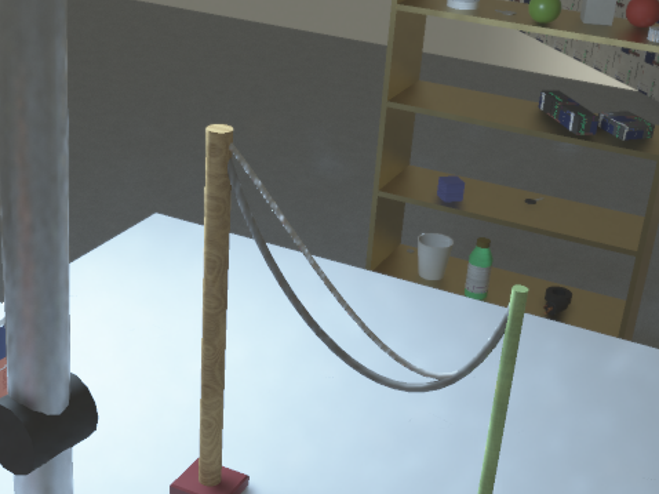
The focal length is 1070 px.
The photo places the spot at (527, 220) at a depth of 2.30 m.
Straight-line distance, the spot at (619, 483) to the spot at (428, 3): 1.34 m.
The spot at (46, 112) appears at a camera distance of 0.71 m.
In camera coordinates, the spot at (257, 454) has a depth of 1.13 m.
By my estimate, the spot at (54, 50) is 0.70 m from the camera.
